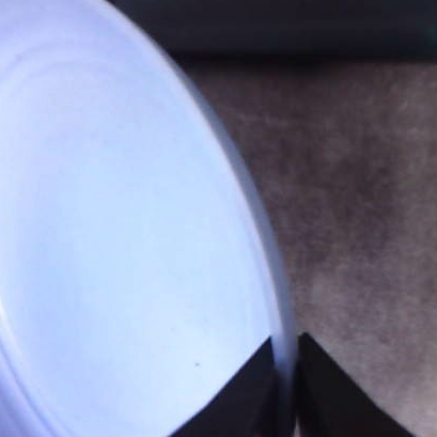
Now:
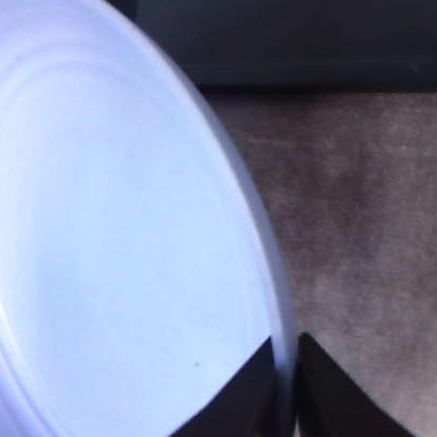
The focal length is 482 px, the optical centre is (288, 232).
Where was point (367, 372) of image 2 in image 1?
[368, 381]
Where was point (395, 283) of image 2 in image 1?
[402, 285]
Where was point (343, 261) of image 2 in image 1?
[343, 257]
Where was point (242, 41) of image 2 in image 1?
out of view
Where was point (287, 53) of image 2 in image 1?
[281, 15]
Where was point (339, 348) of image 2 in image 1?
[338, 354]
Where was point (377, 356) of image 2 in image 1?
[380, 364]
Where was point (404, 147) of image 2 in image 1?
[415, 130]
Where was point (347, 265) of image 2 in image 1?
[348, 262]
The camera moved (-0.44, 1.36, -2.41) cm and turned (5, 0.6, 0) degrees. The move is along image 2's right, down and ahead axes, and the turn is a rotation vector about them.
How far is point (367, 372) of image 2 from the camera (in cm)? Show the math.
Match in image 1: (368, 381)
Lens distortion: small
Corrected for the turn = (368, 381) rotated by (-5, -0.6, 0) degrees = (365, 428)
Shift in y = 428 − 372 = 56 px
Pixels from centre = 428 − 232 = 196 px
Depth = (focal length × move down − pixels from centre × move ahead) ÷ shift = (482 × 1.36 − 196 × (-2.41)) ÷ 56 = (655.52 − (-472.36)) ÷ 56 = 1127.88 ÷ 56 = 20.1 cm
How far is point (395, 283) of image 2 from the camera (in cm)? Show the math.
Match in image 1: (402, 285)
Lens distortion: small
Corrected for the turn = (402, 285) rotated by (-5, -0.6, 0) degrees = (398, 328)
Shift in y = 328 − 283 = 45 px
Pixels from centre = 328 − 232 = 96 px
Depth = (focal length × move down − pixels from centre × move ahead) ÷ shift = (482 × 1.36 − 96 × (-2.41)) ÷ 45 = (655.52 − (-231.36)) ÷ 45 = 886.88 ÷ 45 = 19.7 cm
